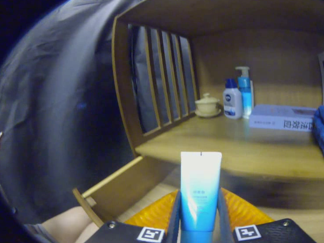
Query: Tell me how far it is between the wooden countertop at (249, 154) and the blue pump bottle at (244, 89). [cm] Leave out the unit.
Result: 25.8
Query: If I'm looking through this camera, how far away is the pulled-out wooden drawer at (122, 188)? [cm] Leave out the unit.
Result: 27.0
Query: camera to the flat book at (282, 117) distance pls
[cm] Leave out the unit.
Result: 23.7
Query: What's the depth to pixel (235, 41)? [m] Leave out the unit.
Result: 0.387
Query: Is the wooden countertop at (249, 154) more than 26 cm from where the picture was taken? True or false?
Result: false
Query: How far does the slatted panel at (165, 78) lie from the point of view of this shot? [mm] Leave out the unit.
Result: 398
